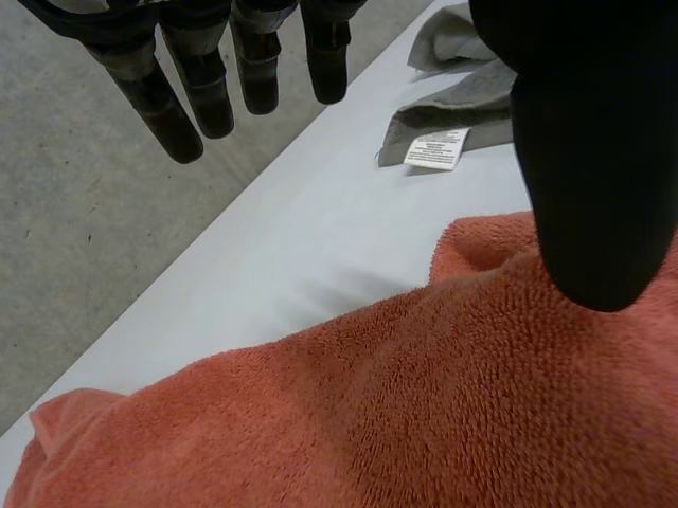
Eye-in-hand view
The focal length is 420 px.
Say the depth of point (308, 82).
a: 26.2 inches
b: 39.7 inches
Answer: a
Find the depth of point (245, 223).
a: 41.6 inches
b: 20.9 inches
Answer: b
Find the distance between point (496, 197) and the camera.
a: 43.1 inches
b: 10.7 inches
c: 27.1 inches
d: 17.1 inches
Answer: b
